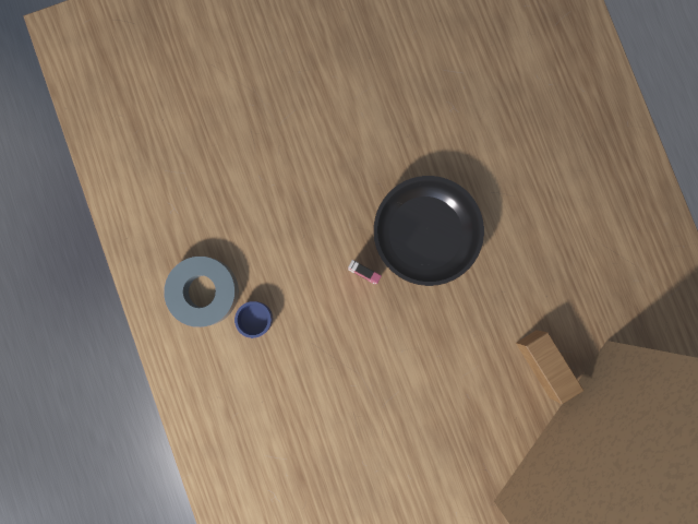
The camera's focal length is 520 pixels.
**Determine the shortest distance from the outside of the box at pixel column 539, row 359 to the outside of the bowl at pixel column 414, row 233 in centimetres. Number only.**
8.9

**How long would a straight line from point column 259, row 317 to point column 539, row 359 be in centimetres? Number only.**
27.3

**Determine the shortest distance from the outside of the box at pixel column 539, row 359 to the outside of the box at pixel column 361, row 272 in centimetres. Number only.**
15.2

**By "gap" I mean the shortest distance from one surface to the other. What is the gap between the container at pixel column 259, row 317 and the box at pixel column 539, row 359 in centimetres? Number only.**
24.4

